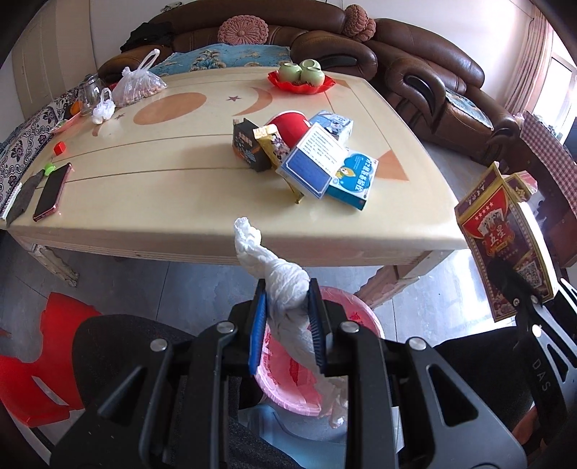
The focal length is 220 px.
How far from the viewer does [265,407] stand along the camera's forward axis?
452 mm

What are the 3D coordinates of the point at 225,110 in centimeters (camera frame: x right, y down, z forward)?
(-14.3, -27.5, 43.3)

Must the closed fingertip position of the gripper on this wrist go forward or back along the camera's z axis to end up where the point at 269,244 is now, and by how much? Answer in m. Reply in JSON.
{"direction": "forward", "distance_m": 0.134}

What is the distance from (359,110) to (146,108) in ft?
1.909

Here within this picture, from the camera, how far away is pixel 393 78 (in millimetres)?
972

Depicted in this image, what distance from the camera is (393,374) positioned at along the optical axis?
0.213 feet

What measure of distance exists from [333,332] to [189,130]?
0.441m

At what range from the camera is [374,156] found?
14.49 inches

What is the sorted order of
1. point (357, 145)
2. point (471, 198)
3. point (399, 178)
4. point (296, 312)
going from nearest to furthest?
1. point (296, 312)
2. point (471, 198)
3. point (399, 178)
4. point (357, 145)

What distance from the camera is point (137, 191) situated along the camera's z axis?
0.915ft

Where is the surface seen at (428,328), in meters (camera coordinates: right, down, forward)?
(0.504, 0.347, 0.630)

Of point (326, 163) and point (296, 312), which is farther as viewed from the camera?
point (326, 163)

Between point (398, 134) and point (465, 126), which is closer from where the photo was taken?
point (398, 134)

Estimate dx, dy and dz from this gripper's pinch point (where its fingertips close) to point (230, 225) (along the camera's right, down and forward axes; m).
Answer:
(-0.069, -0.043, 0.129)

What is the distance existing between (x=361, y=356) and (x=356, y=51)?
4.390 ft

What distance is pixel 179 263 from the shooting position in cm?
70.8

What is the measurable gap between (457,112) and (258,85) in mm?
1379

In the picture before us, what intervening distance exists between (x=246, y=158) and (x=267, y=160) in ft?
0.123

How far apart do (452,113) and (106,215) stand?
1.754m

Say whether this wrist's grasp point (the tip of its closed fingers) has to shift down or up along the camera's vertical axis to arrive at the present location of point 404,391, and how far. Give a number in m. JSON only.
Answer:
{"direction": "down", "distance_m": 0.020}

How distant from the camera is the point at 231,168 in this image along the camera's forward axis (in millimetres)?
317

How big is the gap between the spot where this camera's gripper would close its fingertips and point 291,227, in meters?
0.140

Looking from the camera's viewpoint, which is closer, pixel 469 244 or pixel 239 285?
pixel 469 244

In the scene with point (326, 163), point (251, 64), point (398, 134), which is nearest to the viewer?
point (326, 163)

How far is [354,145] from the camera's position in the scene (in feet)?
1.251

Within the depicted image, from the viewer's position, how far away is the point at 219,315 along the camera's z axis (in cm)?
62.6

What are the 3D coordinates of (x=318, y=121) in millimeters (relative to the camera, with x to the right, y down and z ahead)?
(51, -186, 338)
